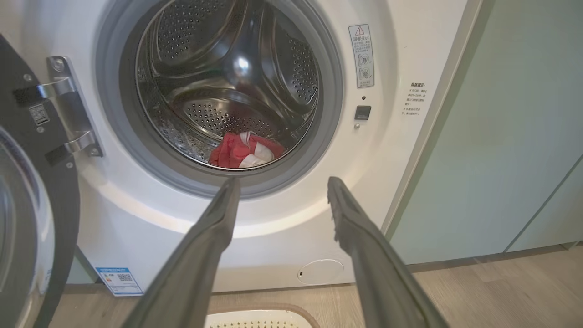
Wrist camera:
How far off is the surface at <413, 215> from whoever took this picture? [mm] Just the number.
467
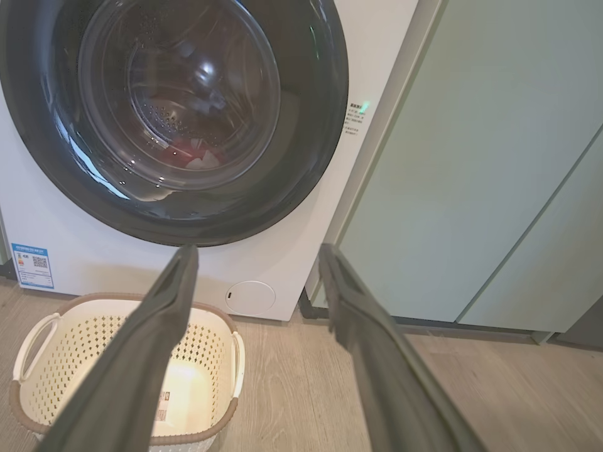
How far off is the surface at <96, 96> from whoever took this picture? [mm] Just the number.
436
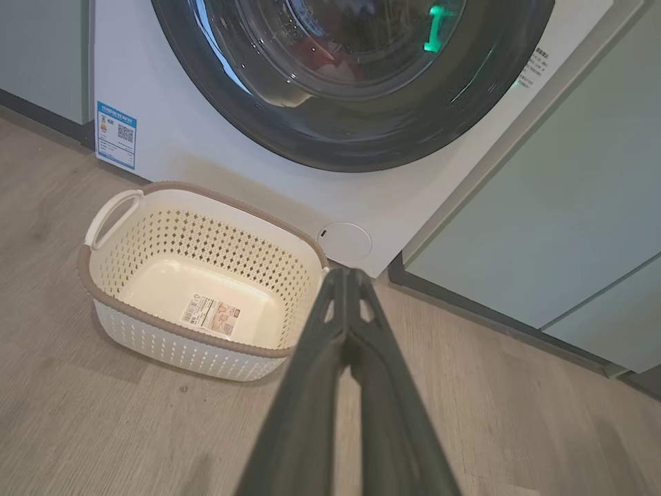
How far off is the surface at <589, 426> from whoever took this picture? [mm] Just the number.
799
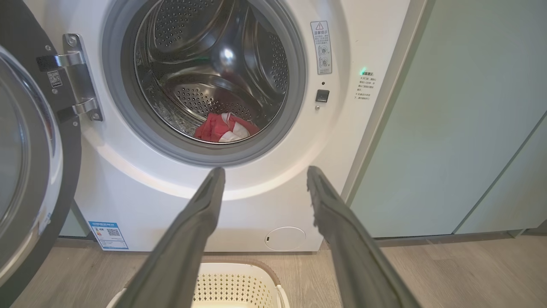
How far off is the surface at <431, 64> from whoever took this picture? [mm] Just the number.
355
